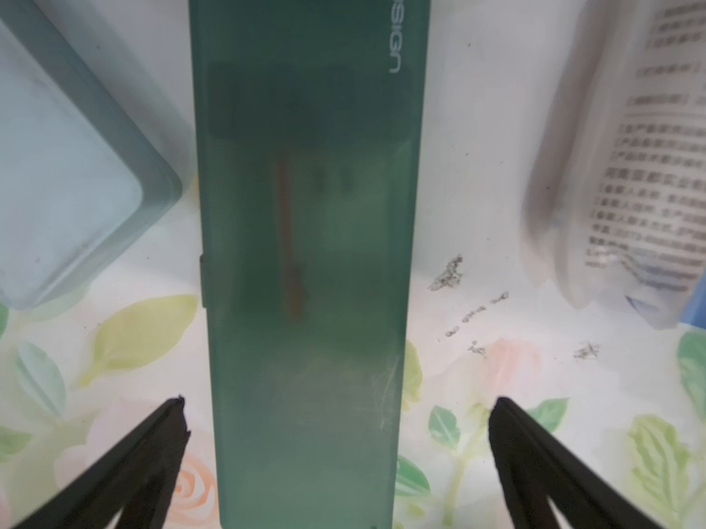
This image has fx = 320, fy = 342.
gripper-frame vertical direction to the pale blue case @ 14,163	up
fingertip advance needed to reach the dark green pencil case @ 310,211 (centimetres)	3.3
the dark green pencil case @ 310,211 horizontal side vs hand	left
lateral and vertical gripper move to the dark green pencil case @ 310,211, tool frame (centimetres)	1.0 left, 4.9 up
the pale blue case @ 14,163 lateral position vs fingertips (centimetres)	10.1 left
